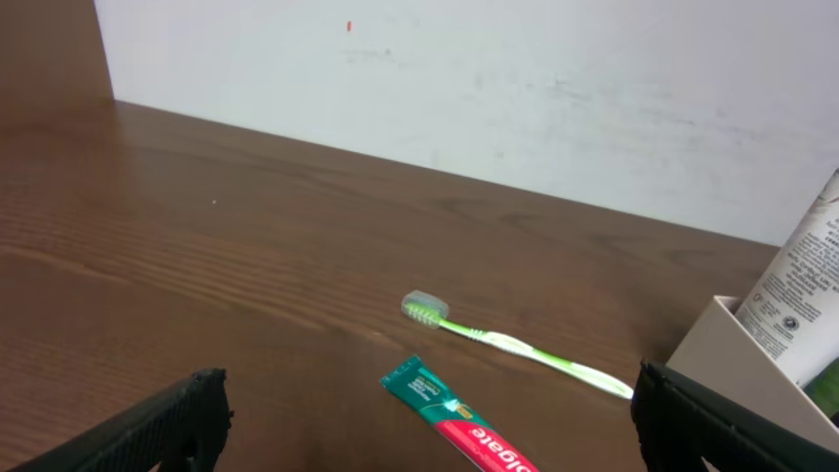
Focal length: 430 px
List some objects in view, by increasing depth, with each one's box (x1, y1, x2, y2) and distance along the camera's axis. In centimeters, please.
- white cylindrical container: [735, 170, 839, 387], 24.1 cm
- white box: [667, 296, 839, 454], 27.8 cm
- red green toothpaste tube: [381, 357, 537, 472], 29.1 cm
- green white toothbrush: [401, 291, 633, 399], 35.3 cm

